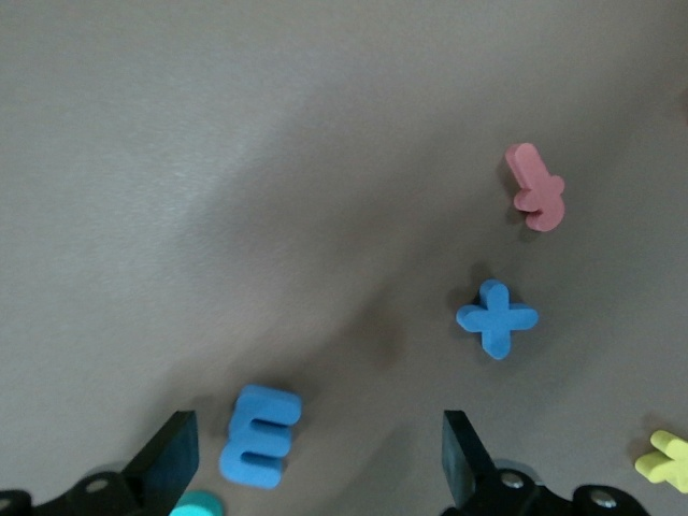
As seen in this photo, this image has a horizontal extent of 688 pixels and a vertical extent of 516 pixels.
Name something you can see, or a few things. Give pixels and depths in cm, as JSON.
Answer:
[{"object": "blue cross-shaped letter", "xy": [497, 318], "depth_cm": 16.4}]

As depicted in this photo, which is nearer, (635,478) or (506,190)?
(506,190)

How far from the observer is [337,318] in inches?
6.34

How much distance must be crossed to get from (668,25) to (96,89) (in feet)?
0.712

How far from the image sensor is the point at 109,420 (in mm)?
157

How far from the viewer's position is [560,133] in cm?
16.2

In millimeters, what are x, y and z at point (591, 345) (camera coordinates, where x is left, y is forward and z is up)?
(-104, 175, -35)

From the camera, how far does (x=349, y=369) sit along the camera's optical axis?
0.540ft

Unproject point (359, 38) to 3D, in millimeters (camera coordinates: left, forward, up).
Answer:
(-4, 147, 80)

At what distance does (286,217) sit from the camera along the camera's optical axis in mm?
153

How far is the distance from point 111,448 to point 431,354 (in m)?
0.129

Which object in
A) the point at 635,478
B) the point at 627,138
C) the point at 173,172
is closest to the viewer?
the point at 173,172

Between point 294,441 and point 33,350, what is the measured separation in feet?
0.335

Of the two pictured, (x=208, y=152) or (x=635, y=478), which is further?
(x=635, y=478)

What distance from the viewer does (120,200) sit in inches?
5.75

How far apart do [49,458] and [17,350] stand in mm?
43

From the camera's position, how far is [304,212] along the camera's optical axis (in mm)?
154

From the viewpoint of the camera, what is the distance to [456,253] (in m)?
0.163
